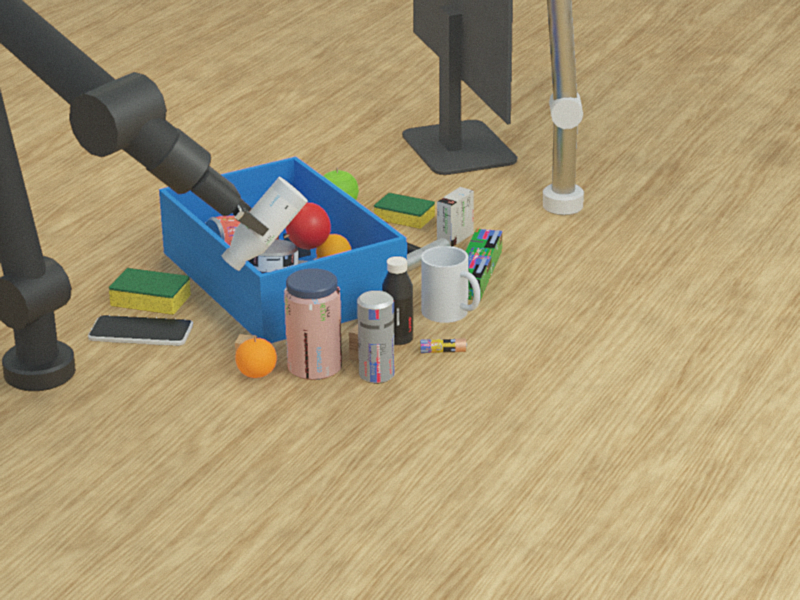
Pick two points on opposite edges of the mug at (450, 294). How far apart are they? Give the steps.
Physical span ~ 12.0 cm
Edge pixels: (450, 247), (450, 321)
Apparent span = 321 - 247 = 74 px
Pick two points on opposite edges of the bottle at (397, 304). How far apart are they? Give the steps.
Physical span ~ 14.0 cm
Edge pixels: (397, 257), (397, 344)
Apparent span = 344 - 257 = 87 px
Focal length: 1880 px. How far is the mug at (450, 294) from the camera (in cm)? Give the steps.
Distance = focal length * physical span / apparent span = 1880 * 12.0 / 74 = 304.9 cm
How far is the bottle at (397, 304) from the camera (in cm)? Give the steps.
Distance = focal length * physical span / apparent span = 1880 * 14.0 / 87 = 302.5 cm
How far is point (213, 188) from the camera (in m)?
2.375
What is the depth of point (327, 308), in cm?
278.1
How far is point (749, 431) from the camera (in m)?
2.694
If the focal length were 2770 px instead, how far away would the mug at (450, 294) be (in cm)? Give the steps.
Distance = focal length * physical span / apparent span = 2770 * 12.0 / 74 = 449.2 cm
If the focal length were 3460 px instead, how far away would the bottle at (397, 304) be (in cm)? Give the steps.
Distance = focal length * physical span / apparent span = 3460 * 14.0 / 87 = 556.8 cm
